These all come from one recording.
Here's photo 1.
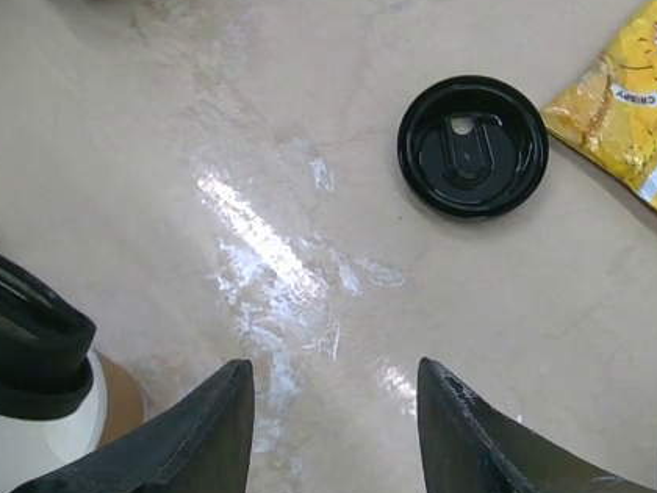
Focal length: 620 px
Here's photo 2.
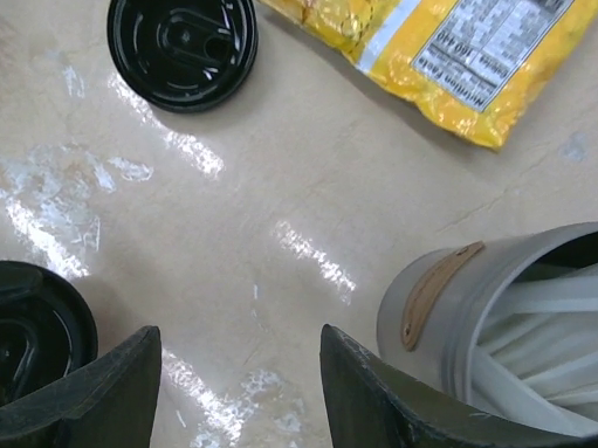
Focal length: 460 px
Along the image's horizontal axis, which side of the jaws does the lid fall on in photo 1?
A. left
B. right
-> B.
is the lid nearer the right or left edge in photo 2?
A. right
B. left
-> B.
